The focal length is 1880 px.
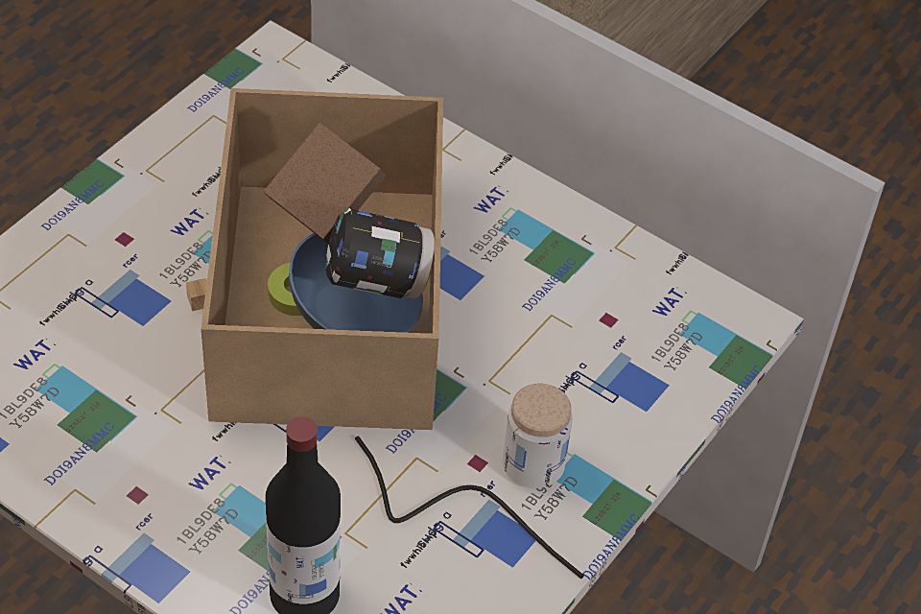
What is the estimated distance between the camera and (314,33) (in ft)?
9.086

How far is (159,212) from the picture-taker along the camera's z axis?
239.4 cm

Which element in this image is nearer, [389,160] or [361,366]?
[361,366]

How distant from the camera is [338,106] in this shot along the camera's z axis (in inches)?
91.17

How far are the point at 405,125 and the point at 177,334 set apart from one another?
381mm

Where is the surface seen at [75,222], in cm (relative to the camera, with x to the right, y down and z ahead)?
(-48.5, -10.7, 237.6)

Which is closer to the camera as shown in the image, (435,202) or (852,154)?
(435,202)

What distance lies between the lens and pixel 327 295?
224.0cm

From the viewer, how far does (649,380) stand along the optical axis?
2.262 metres

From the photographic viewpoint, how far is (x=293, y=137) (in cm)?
235.7

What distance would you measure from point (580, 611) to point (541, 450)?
84.8 cm

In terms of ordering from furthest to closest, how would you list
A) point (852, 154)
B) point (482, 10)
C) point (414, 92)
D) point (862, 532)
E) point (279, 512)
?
point (852, 154) > point (862, 532) > point (414, 92) > point (482, 10) > point (279, 512)

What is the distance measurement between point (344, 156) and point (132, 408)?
383 mm

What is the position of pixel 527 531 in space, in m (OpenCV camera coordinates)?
(0.075, 0.251, 2.111)

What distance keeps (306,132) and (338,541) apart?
61.3cm

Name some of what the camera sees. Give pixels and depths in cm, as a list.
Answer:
- bottle [303, 528]: 188.3 cm
- cube [197, 294]: 227.8 cm

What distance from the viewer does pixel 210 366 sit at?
2.110m

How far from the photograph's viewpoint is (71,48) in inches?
142.18
